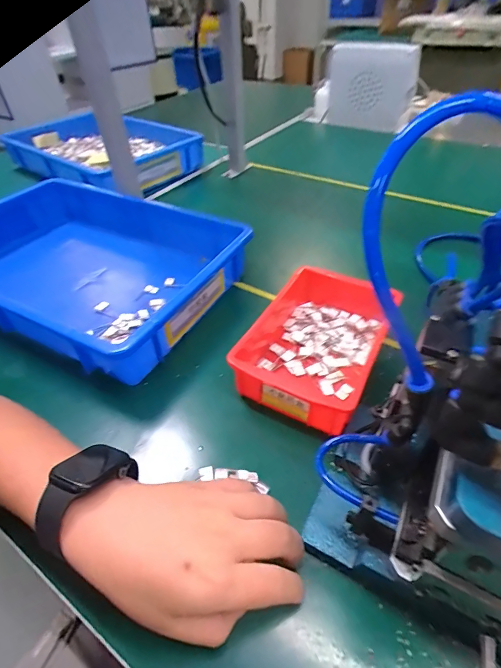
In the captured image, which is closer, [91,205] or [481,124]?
[91,205]

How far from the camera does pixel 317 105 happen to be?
122.2 cm

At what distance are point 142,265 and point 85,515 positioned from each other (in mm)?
394

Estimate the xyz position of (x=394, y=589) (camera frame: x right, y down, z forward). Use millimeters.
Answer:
(108, 191, 270)

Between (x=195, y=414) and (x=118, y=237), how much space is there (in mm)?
397

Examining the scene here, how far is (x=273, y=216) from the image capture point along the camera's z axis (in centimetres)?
98.9

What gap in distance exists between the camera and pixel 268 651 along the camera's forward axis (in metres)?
0.25

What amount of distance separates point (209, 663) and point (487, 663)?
0.561ft

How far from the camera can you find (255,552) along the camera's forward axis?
238 millimetres

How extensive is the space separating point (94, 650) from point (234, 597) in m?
0.30

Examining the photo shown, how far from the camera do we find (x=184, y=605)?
21.6cm

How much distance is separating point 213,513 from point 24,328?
334 millimetres

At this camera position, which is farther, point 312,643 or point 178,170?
point 178,170

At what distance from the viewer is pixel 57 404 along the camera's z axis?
0.41 m

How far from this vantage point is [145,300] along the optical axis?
514 millimetres

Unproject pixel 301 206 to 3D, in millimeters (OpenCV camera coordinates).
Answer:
(141, -351, 993)

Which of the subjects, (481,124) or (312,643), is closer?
(312,643)

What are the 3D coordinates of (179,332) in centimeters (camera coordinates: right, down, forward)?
(-8.9, -0.2, 44.8)

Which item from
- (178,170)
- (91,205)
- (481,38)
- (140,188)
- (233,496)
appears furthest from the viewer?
(481,38)

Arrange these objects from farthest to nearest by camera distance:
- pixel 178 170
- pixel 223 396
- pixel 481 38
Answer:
pixel 481 38, pixel 178 170, pixel 223 396

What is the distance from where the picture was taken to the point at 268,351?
0.43 m

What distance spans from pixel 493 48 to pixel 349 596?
9.186 feet

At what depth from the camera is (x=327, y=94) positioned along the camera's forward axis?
1161 mm
